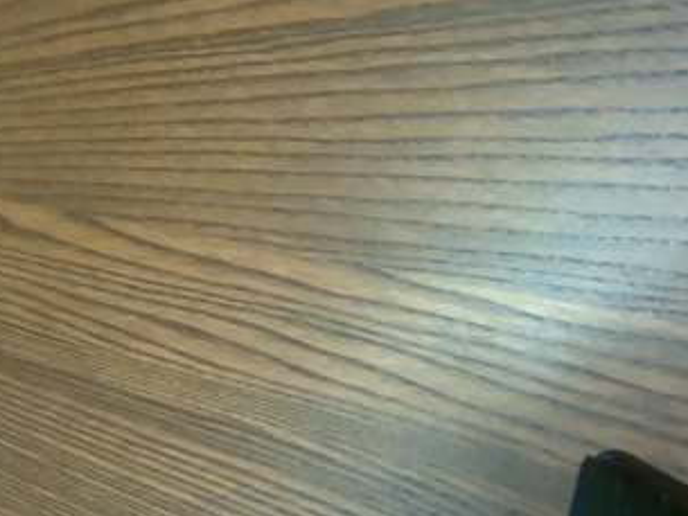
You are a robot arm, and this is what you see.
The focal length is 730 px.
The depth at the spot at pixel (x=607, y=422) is 256 mm.
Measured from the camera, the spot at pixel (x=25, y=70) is 349 mm away.
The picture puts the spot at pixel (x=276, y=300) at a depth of 296 mm.
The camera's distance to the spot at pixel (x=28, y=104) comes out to 346 mm.
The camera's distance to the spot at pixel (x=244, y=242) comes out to 302 mm.
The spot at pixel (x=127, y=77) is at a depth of 328 mm.
